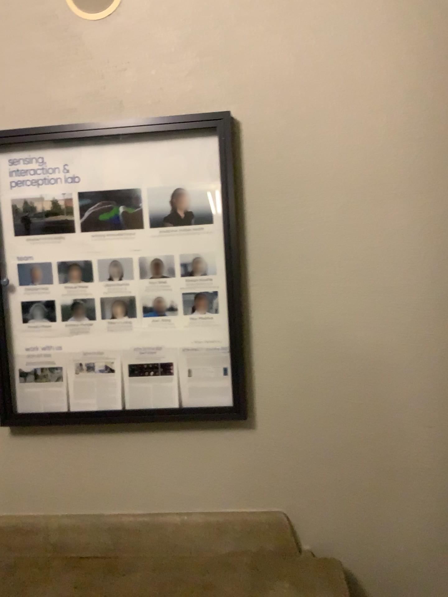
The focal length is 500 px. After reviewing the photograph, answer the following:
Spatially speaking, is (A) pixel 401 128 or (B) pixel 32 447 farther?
(B) pixel 32 447

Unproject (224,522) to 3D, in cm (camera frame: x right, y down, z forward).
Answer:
(0, 87, 190)

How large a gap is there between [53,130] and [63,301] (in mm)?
640

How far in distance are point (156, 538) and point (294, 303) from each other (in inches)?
40.9

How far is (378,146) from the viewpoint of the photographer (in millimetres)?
1777

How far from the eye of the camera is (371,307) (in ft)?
5.96

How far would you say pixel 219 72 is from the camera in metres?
1.81

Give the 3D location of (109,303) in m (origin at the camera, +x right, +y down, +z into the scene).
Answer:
(-0.43, 0.04, 1.91)

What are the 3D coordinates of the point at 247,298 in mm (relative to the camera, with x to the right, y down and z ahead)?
(90, 24, 1850)

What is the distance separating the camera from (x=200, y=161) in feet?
6.06

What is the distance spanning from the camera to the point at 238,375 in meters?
1.86

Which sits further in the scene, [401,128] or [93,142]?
[93,142]

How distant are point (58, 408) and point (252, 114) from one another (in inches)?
52.4

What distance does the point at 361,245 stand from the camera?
1.81 metres

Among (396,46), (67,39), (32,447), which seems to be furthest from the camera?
(32,447)

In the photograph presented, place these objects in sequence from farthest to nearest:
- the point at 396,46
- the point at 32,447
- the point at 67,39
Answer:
the point at 32,447 > the point at 67,39 > the point at 396,46

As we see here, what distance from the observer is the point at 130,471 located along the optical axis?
1961mm

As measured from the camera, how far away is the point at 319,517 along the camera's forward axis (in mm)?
1891

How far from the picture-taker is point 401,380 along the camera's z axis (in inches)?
71.8

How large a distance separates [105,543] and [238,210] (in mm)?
1368

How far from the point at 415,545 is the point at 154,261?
1431 millimetres

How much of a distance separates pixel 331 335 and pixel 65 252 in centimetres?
105
